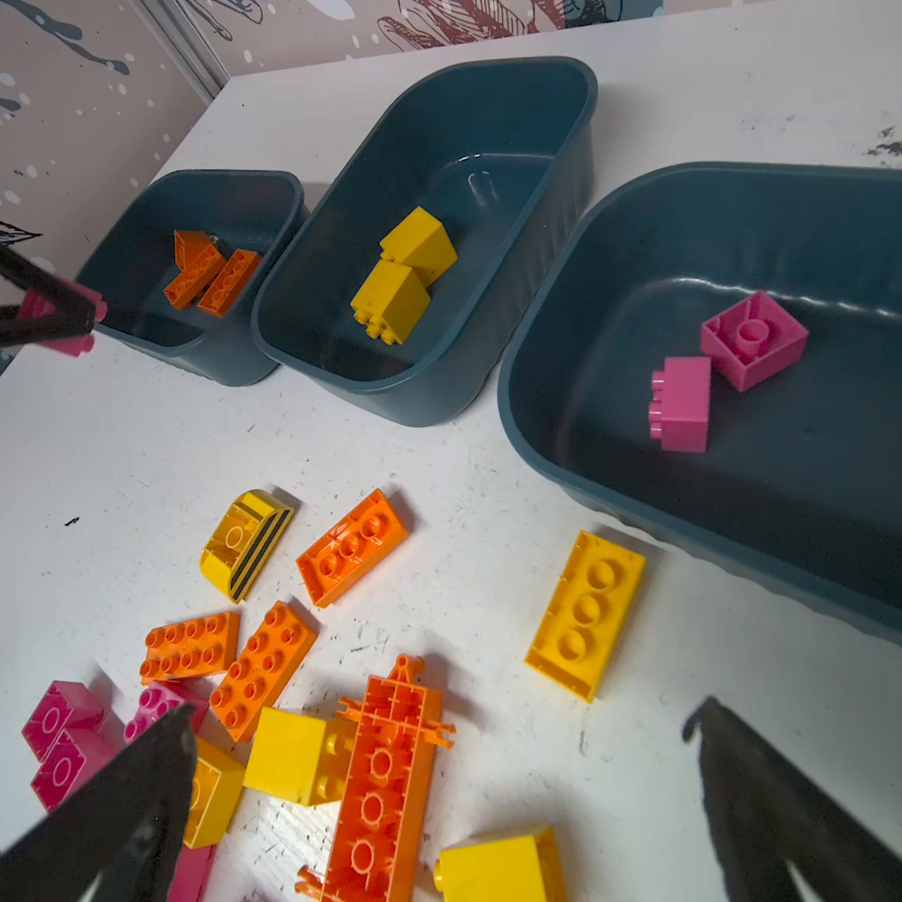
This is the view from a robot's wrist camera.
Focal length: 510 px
> Would the fingertips undershoot the level of the yellow oblong brick located at 585,618 were the gripper moved 5.7 centimetres forward along its axis? (yes/no)
Yes
> is the yellow oblong brick located at 585,618 sitting to the left of the fingers? (yes/no)
No
